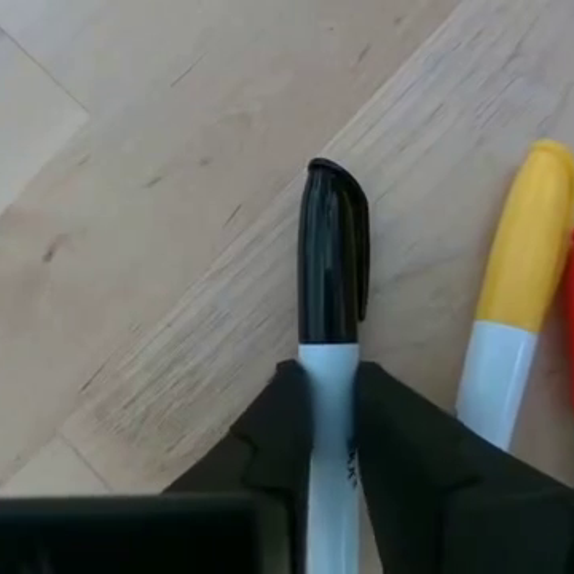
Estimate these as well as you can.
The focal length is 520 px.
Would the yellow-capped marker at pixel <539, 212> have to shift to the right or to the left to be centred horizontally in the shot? left
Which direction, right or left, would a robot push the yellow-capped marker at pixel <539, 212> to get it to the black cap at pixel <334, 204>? left
